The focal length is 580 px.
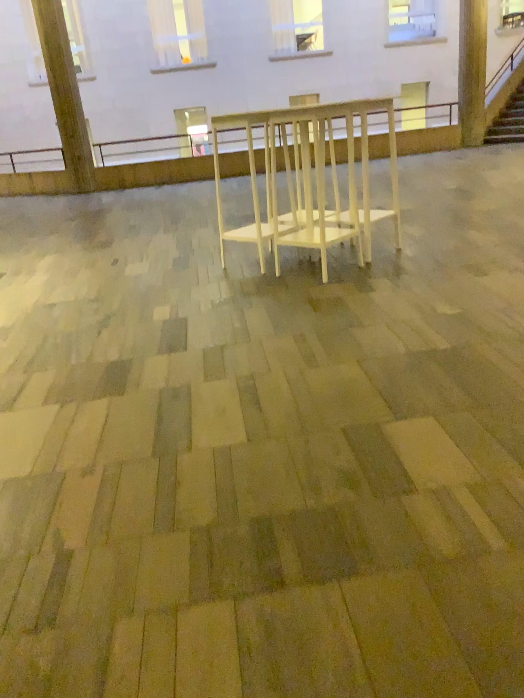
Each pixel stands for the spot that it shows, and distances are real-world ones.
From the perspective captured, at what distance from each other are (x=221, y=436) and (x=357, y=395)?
0.63 m

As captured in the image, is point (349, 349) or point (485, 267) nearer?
point (349, 349)

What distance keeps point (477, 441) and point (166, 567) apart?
1170mm

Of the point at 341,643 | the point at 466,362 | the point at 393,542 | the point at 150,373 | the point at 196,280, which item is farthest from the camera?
the point at 196,280

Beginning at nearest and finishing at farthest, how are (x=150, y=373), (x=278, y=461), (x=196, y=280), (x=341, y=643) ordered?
(x=341, y=643) → (x=278, y=461) → (x=150, y=373) → (x=196, y=280)

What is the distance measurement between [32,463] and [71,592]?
0.79 m

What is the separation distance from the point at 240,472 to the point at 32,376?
1.56 m

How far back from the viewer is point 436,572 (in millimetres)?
1542

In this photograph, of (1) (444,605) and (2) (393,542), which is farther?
(2) (393,542)

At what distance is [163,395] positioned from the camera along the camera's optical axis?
106 inches

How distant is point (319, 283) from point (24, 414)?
85.3 inches

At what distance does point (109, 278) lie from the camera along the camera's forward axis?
477 centimetres

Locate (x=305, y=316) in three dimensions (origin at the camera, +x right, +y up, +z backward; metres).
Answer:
(0.27, 0.15, -3.48)

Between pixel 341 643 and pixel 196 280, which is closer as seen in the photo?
pixel 341 643

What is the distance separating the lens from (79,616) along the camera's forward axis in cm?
152

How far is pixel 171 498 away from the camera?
1.96 metres

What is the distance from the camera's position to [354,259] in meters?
4.46

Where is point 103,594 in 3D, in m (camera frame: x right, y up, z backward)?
(-0.43, -0.69, -1.58)

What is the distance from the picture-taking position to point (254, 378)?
9.07ft

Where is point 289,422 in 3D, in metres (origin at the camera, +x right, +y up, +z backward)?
(0.12, -0.33, -2.35)

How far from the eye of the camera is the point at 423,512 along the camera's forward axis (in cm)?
177

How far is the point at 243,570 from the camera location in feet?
5.33

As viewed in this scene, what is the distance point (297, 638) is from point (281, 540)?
0.36 meters
